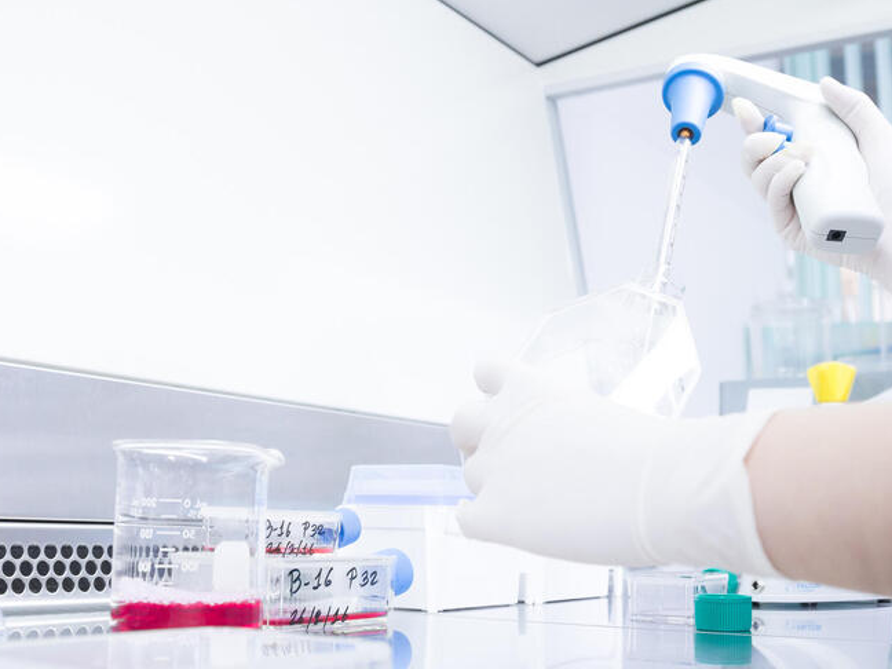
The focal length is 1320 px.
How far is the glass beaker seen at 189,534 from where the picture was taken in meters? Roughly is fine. 0.57 meters
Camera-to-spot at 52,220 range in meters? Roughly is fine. 0.77 meters
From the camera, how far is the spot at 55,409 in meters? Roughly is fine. 0.73 meters
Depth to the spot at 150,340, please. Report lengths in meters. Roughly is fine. 0.82 meters
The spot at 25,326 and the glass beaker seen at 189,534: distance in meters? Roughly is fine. 0.23 meters
